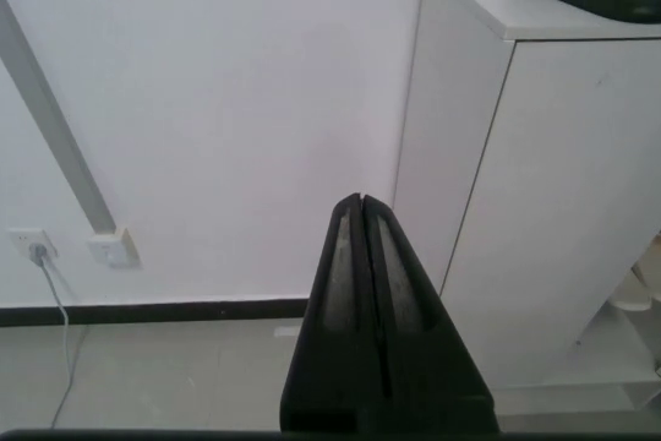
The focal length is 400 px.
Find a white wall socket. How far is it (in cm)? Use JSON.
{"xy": [25, 237], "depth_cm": 63.5}
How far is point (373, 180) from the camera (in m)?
0.598
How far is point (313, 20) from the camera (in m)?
0.458
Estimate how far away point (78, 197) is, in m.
0.573
